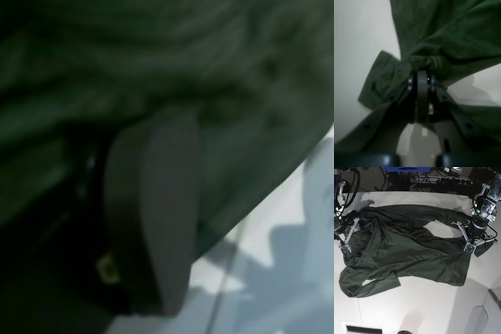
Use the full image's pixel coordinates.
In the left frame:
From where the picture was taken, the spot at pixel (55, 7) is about 16.5 cm away.
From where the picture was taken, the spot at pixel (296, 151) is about 17.8 cm away.
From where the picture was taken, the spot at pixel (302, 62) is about 16.9 cm away.
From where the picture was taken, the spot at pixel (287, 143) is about 17.7 cm away.
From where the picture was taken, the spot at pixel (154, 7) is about 16.3 cm away.
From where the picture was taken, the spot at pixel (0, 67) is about 16.3 cm away.
